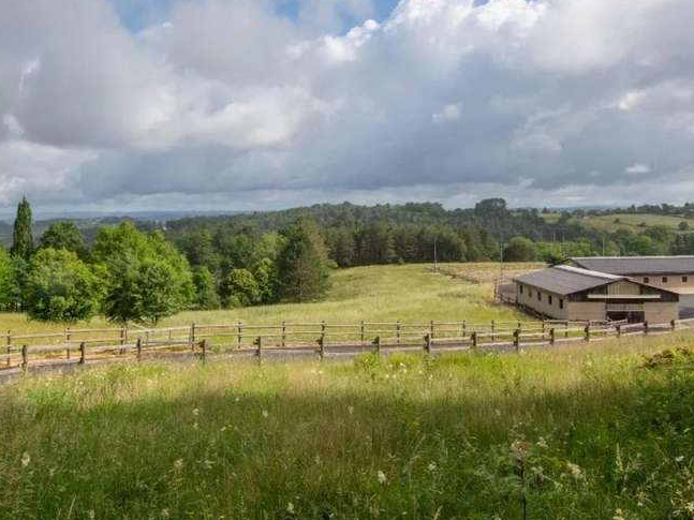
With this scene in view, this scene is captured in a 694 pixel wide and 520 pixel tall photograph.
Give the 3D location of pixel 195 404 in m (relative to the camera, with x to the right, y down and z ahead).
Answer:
(-2.96, 2.74, 11.52)

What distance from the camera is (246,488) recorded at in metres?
6.59

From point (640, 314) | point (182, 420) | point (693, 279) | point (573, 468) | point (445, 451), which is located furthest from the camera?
point (693, 279)

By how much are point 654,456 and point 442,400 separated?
12.2 feet

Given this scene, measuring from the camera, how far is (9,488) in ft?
22.5

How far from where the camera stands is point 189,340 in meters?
32.0

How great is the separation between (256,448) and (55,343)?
2659 cm

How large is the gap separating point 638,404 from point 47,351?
25.1 m

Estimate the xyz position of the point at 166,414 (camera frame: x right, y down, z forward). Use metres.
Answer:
(-3.24, 2.70, 10.57)

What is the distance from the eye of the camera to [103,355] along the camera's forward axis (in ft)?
89.7

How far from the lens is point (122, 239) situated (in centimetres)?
7454

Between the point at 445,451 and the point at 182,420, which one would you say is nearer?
the point at 445,451

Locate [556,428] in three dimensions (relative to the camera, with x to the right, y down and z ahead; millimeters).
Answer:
(2573, 2081, 8209)

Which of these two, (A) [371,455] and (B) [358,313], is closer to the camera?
(A) [371,455]

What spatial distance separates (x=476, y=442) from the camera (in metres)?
8.15

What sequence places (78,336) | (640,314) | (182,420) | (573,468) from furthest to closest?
1. (640,314)
2. (78,336)
3. (182,420)
4. (573,468)

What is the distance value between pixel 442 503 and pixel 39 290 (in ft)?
160

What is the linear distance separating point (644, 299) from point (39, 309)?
50872 mm

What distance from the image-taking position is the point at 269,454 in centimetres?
753

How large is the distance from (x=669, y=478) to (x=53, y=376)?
14.3 meters

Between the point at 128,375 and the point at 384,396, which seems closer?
the point at 384,396

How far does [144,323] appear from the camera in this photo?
43.6 m

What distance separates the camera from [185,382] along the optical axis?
14485 mm
